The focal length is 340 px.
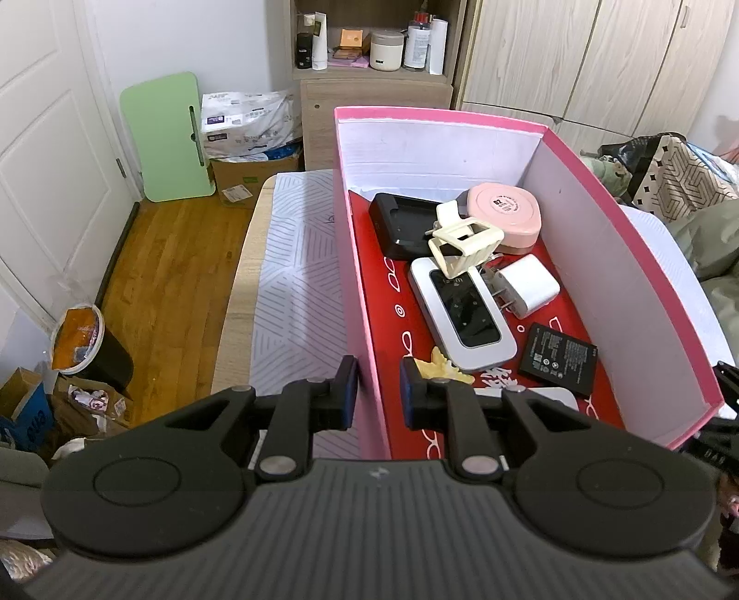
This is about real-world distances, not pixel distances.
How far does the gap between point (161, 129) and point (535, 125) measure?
1427mm

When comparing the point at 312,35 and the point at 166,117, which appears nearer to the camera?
the point at 312,35

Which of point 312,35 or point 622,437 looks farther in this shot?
point 312,35

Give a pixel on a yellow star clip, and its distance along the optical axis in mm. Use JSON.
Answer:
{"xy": [440, 367], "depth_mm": 210}

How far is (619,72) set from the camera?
782 mm

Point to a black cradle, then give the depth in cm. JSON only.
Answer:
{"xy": [399, 224], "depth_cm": 27.6}

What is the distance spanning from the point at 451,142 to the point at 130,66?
4.721ft

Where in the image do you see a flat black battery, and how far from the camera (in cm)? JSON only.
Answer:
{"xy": [556, 360], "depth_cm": 23.5}

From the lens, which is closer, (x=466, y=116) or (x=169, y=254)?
(x=466, y=116)

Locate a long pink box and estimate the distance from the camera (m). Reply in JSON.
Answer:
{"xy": [600, 259], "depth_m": 0.239}

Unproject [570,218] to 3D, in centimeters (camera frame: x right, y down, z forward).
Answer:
(17.3, -6.0, 27.2)

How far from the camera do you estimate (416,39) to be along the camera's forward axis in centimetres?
82.9

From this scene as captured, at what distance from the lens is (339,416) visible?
0.093 m

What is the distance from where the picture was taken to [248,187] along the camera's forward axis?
1.253 meters

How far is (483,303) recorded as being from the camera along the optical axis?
256mm

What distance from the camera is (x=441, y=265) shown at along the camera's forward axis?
0.248m

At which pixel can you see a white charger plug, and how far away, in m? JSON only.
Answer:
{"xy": [526, 286], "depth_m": 0.260}

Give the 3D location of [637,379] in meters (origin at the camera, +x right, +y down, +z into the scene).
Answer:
(0.192, 0.070, 0.196)

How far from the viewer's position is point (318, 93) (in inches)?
35.00

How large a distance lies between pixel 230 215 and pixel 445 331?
4.296 feet

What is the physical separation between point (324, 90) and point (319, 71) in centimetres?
7.0

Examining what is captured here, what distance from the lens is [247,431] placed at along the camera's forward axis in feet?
0.260

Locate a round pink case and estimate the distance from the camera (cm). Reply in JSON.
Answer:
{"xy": [505, 215], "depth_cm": 29.8}
